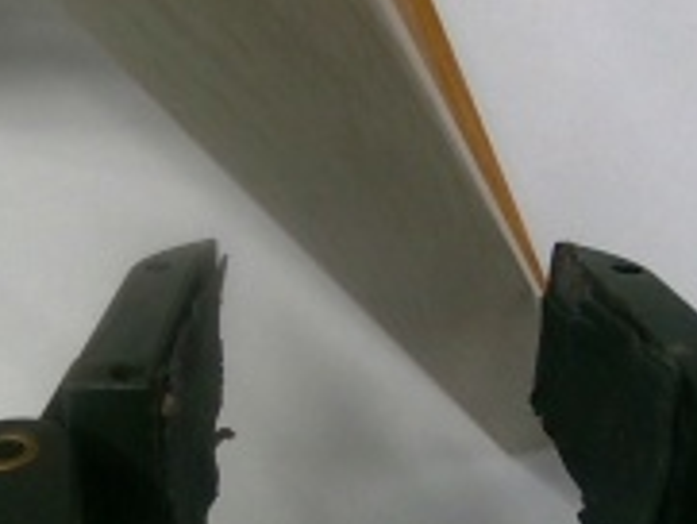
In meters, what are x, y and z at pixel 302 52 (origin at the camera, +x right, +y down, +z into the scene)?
(-0.005, -0.021, 0.085)

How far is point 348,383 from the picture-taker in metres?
0.169

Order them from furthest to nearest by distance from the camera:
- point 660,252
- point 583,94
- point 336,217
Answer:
point 583,94
point 660,252
point 336,217

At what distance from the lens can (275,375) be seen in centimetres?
16.9

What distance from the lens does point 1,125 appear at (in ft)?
0.679

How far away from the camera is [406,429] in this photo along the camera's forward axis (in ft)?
0.536

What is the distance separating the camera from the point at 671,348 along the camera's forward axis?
78 millimetres

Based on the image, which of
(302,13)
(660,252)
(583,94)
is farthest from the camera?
(583,94)

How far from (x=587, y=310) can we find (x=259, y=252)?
104 millimetres

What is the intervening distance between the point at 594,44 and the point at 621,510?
16.5 centimetres

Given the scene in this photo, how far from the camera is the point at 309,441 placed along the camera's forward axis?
0.162m

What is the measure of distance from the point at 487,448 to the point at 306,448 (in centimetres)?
3.5

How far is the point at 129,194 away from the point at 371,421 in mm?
79

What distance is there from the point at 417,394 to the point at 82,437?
0.104m

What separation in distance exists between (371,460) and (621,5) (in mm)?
145

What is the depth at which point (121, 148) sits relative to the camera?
0.202m

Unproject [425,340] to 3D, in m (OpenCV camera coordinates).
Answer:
(0.012, 0.013, 0.133)

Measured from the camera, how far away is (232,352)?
0.172 meters

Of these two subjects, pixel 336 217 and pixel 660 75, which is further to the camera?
pixel 660 75

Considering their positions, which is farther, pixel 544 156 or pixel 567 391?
pixel 544 156

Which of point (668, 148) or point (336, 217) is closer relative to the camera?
point (336, 217)

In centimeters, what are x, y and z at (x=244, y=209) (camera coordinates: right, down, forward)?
(-2.4, -1.2, 19.2)

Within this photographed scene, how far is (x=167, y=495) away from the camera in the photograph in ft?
0.234
